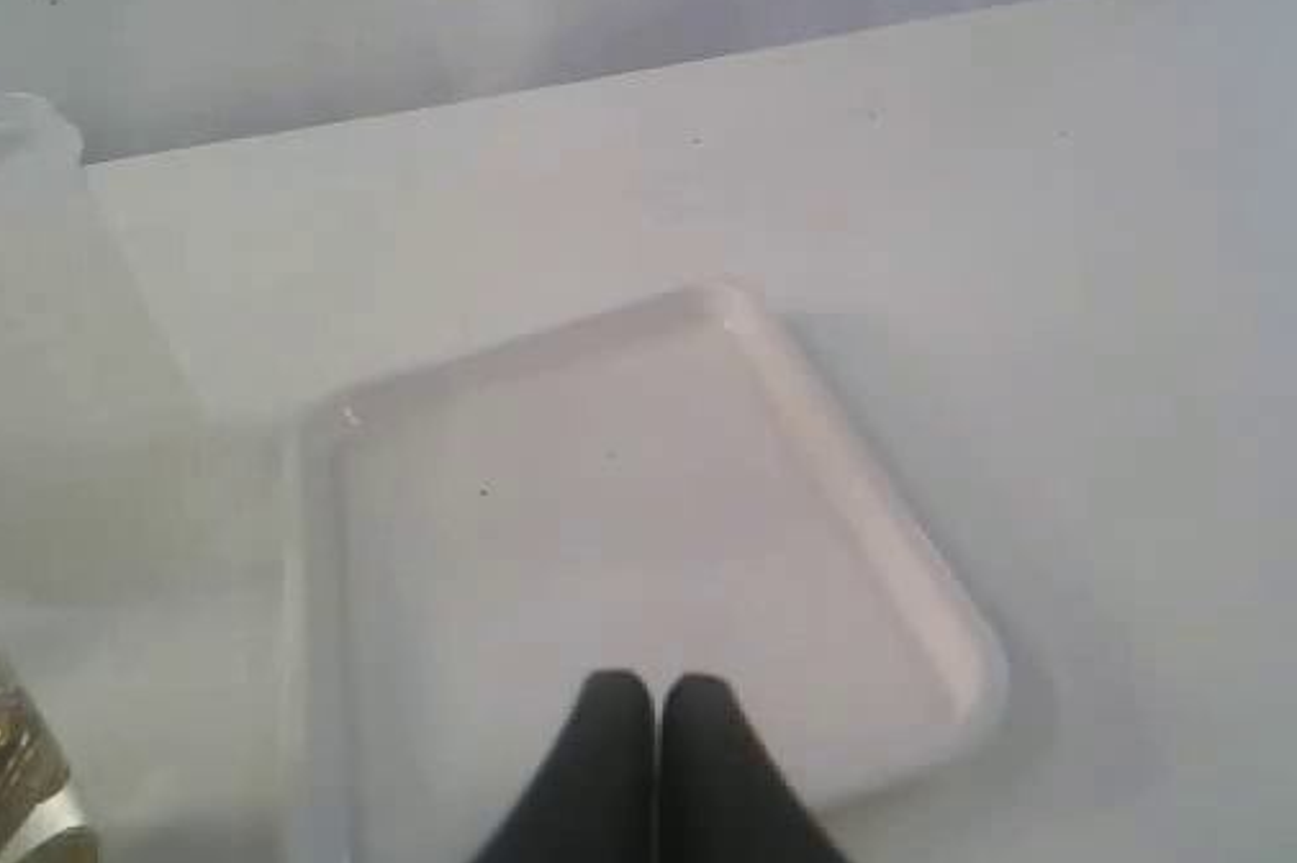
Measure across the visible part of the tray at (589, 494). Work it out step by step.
Real size ≈ 19.0 cm
Opposite edges: (292, 690), (900, 498)
Size in pixels = √((900 − 292)² + (690 − 498)²) = 638 px
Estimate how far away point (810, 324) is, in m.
0.48
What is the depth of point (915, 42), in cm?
65.6
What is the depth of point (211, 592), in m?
0.42
